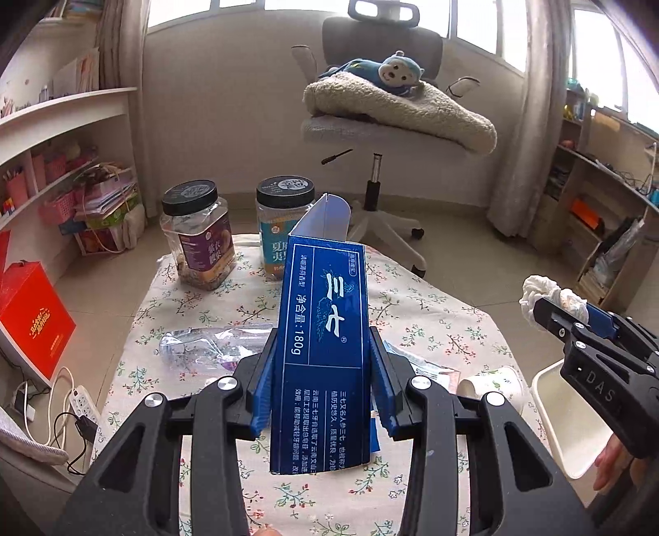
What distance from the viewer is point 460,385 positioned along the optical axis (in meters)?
0.259

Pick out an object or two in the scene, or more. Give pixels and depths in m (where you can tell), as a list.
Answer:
- red box (33, 318)
- crushed plastic bottle (206, 346): 0.309 m
- blue toothpaste box (325, 330): 0.103 m

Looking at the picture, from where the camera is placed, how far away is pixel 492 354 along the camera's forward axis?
32.7cm

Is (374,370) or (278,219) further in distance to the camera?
(278,219)

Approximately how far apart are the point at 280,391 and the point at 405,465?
23.2 centimetres

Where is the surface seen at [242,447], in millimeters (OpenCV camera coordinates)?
(-89, 189, 217)

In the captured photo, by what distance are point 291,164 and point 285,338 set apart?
1223 mm

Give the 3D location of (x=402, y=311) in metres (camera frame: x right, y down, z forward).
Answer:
(0.126, 0.063, 0.397)

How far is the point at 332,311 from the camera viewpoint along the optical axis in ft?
0.351

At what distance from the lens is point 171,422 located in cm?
5.9

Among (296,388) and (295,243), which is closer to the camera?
(296,388)

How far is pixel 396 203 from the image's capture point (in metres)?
1.354

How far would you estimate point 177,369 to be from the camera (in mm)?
282

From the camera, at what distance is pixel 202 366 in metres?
0.291

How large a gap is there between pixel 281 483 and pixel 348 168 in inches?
50.55

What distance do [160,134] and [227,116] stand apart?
0.364 m

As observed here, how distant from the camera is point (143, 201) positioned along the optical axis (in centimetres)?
101.6

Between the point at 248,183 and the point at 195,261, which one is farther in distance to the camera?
the point at 248,183
